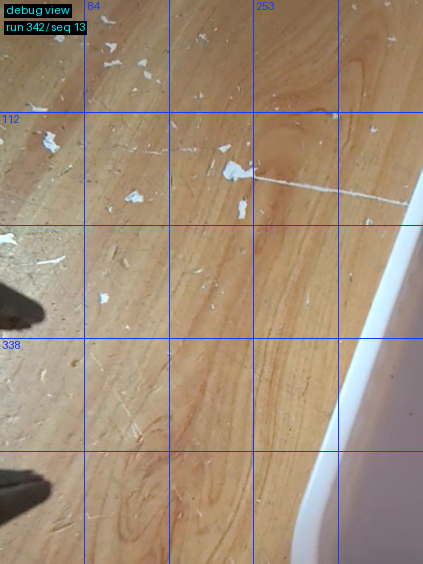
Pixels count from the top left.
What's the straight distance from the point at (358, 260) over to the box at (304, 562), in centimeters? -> 15.0 centimetres
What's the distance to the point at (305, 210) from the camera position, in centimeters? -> 24.9 centimetres
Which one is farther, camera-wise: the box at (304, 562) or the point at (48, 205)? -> the point at (48, 205)
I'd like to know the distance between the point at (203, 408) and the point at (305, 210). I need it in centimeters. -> 10.3 centimetres
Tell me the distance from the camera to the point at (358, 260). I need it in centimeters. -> 23.4 centimetres
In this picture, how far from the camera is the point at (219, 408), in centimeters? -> 20.0 centimetres
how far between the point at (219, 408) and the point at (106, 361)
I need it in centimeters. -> 4.5 centimetres
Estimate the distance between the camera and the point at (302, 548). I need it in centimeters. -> 11.2 centimetres
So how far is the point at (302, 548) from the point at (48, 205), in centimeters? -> 18.5 centimetres
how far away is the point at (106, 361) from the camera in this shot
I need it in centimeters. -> 21.2 centimetres
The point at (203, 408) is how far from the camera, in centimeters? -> 20.0 centimetres
